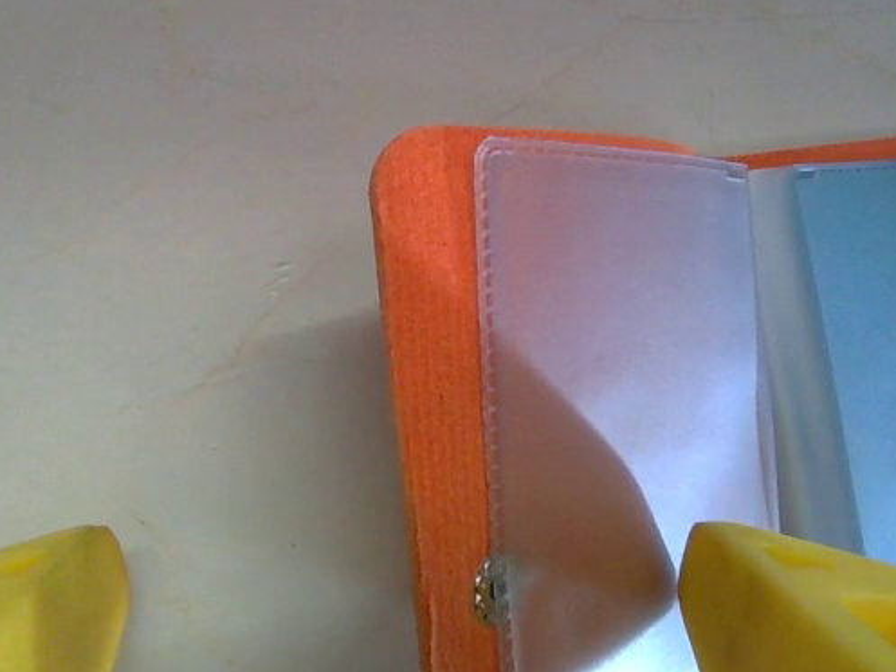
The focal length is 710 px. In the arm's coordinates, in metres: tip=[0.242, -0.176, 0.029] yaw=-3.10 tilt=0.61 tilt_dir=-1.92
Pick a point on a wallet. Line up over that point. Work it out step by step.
Wallet: pixel (651, 339)
Where the gripper would land: (402, 561)
Offset right in the picture ≈ 0.036 m
Offset up in the picture ≈ 0.030 m
Picture right, in the arm's axes = (cos(yaw), sin(yaw)) = (cos(-3.10), sin(-3.10)) = (-0.999, -0.042)
Picture up, in the arm's axes = (-sin(yaw), cos(yaw)) = (0.042, -0.999)
Move = offset right * picture right + offset up * picture up = 0.036 * (-0.999, -0.042) + 0.030 * (0.042, -0.999) = (-0.035, -0.031) m
Goal = tip + move = (0.242, -0.176) + (-0.035, -0.031) = (0.207, -0.207) m
Distance to move = sqrt((-0.035)^2 + (-0.031)^2) = 0.047 m
Lined up to begin with (within 0.02 m)? 0.047 >= 0.02, so no
